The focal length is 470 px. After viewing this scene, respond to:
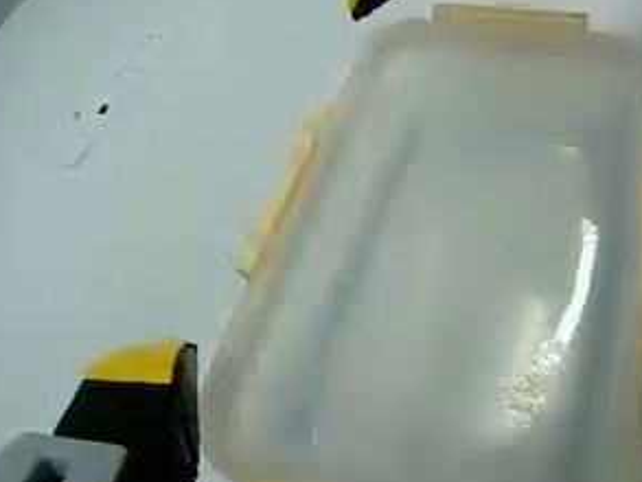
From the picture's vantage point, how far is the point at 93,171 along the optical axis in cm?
31.0

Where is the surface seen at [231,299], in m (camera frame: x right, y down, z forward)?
(-0.044, 0.029, 0.220)

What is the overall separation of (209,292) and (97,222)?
0.112 m

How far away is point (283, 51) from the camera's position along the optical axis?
29.8cm

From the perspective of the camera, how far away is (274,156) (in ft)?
0.829

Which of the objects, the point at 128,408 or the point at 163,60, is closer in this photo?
the point at 128,408

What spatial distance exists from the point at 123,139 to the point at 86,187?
0.045m

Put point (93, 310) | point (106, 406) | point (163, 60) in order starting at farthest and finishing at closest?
point (163, 60)
point (93, 310)
point (106, 406)

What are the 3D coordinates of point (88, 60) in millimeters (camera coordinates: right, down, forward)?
(-251, -162, 412)

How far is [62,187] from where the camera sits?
12.49 inches

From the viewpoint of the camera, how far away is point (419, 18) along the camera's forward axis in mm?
271

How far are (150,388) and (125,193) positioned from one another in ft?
0.713

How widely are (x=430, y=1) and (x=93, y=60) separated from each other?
13.28 inches

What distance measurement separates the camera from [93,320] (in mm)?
246

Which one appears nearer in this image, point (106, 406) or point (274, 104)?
point (106, 406)

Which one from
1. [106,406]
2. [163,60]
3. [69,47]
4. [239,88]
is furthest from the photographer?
[69,47]

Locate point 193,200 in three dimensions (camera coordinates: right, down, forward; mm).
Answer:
(-73, -20, 259)

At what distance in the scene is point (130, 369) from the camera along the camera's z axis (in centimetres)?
10.0

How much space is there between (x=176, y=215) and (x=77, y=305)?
0.089m

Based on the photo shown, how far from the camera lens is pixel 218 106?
0.962 feet

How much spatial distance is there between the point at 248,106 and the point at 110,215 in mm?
116

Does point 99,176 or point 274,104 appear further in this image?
point 99,176

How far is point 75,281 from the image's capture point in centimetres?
26.5
